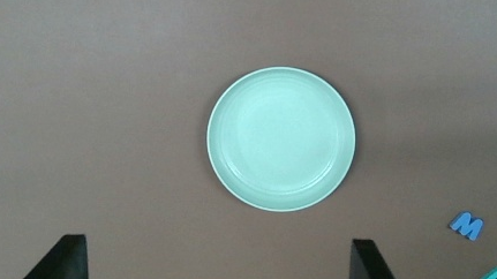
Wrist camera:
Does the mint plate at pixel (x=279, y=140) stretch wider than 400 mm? No.
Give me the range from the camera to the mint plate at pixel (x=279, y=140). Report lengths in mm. About 624 mm.
